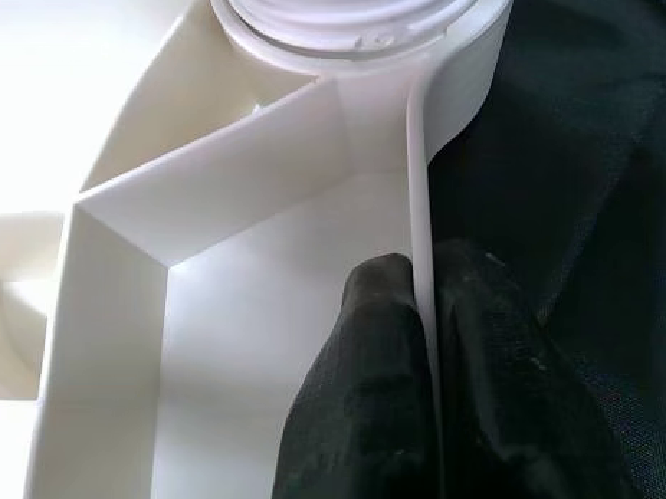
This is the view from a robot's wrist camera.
is the surface at (171,498) behind the surface at (42,429) depth-wise
True or false?
true
Measured from the camera, is the surface at (439,10) farther than the surface at (193,462)? True or false?
false
What depth does the camera see the surface at (537,131) at? I need it in cm. Leave out the unit.
13.1
